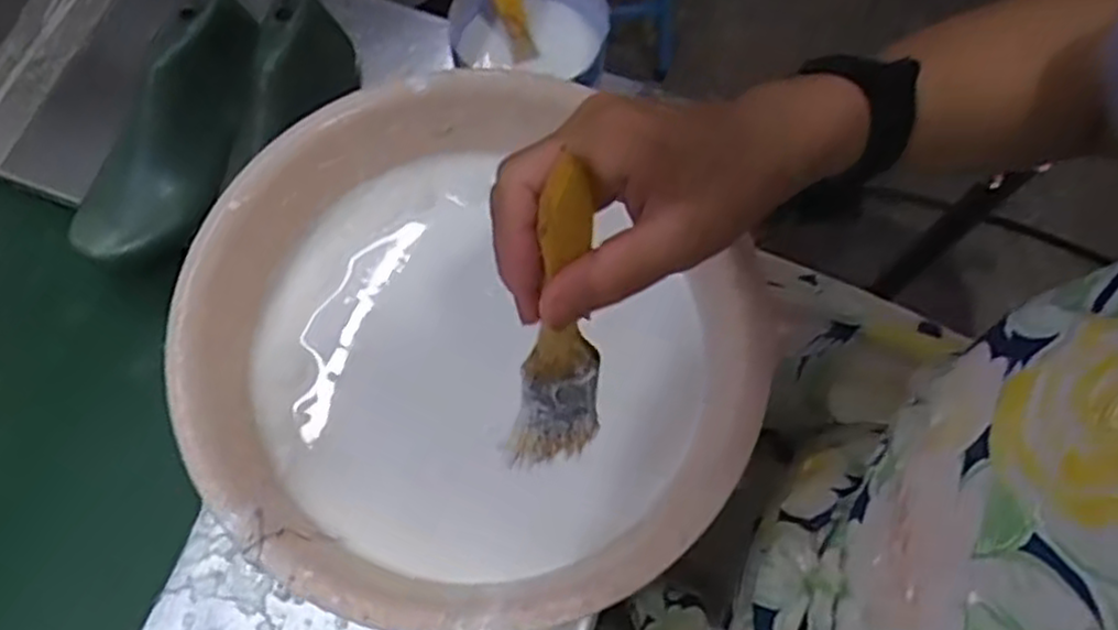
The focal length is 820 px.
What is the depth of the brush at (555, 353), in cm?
33.1
